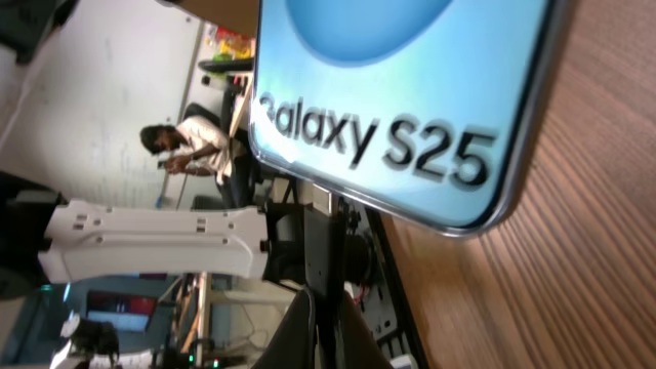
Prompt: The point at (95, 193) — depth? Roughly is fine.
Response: Maybe 3.44 m.

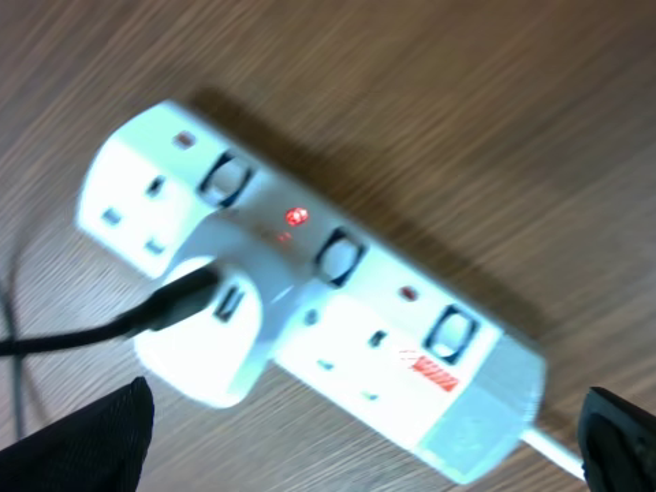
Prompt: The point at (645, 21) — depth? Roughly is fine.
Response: Maybe 0.15 m.

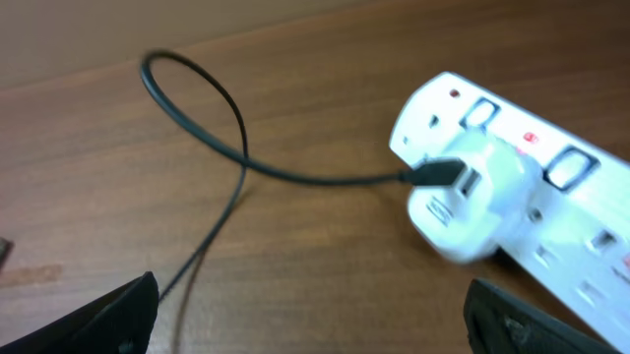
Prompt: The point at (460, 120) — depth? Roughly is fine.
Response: Maybe 0.20 m.

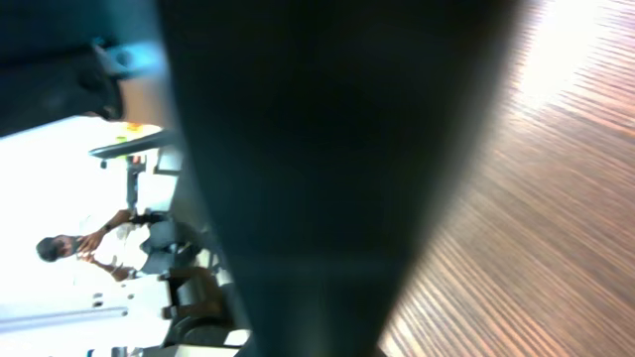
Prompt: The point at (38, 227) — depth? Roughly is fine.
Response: Maybe 2.57 m.

